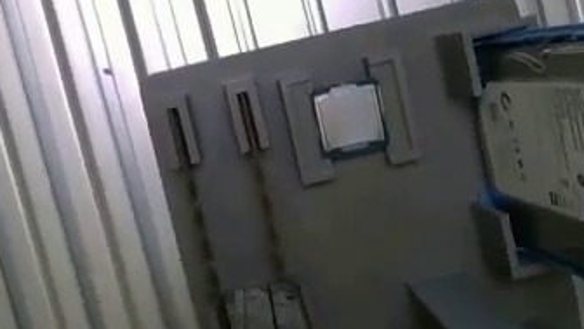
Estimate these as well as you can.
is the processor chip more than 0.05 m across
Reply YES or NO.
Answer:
NO
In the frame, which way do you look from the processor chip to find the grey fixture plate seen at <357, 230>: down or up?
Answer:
down
